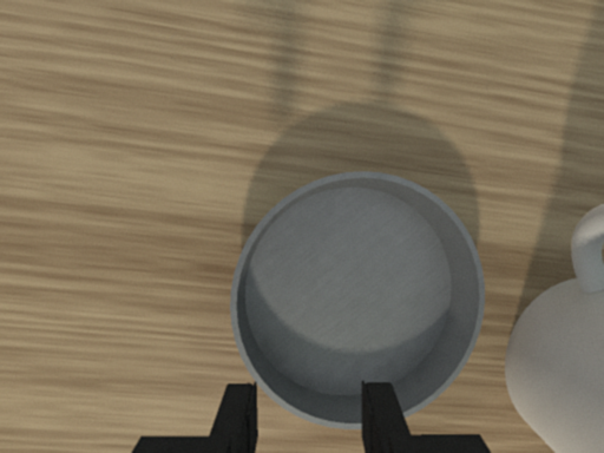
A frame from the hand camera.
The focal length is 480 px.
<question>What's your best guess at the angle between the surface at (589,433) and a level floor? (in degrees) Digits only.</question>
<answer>87</answer>
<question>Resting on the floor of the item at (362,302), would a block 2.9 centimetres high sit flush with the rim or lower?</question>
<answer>no</answer>
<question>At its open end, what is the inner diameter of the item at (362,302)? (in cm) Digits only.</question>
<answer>8.8</answer>
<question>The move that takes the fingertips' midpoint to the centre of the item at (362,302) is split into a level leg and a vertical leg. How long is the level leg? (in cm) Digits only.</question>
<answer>3.0</answer>
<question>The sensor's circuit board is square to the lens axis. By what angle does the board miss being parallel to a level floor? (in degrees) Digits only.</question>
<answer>9</answer>
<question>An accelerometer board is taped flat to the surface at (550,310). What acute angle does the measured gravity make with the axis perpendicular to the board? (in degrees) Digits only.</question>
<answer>85</answer>
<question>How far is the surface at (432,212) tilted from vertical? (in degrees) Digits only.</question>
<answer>11</answer>
